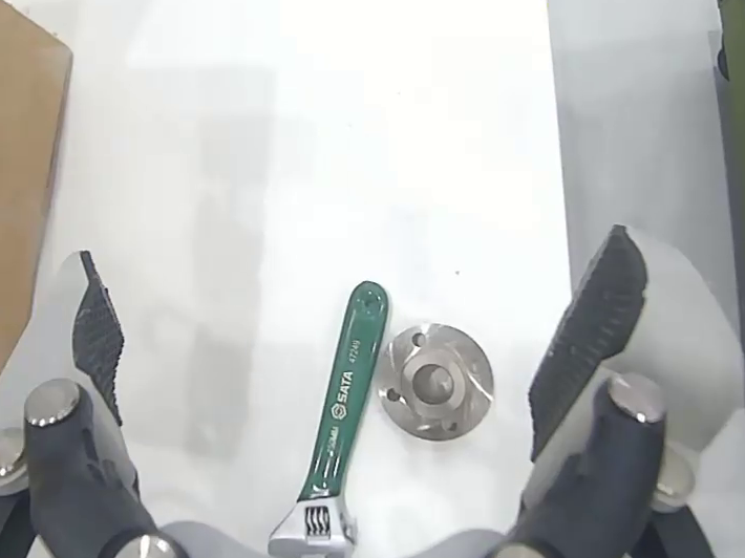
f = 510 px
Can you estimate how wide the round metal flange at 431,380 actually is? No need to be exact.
My estimate is 6 cm.
